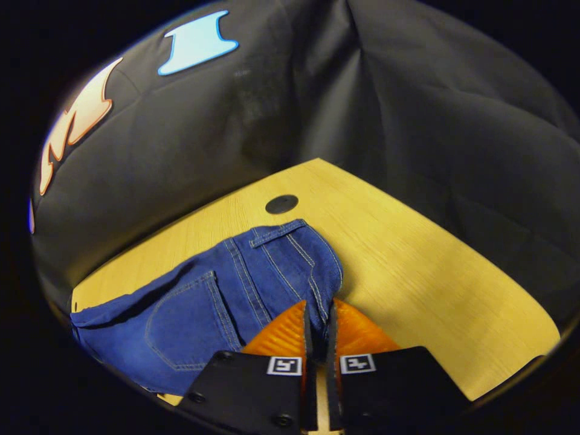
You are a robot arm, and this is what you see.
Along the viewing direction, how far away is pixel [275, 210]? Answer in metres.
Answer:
about 0.310 metres
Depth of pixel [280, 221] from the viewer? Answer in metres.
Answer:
about 0.282 metres
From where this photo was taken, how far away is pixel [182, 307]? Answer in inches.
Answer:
about 6.9 inches
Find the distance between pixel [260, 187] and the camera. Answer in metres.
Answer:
about 0.410 metres
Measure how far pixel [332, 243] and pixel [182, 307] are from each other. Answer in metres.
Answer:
about 0.199 metres
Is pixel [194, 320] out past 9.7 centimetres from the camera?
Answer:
yes
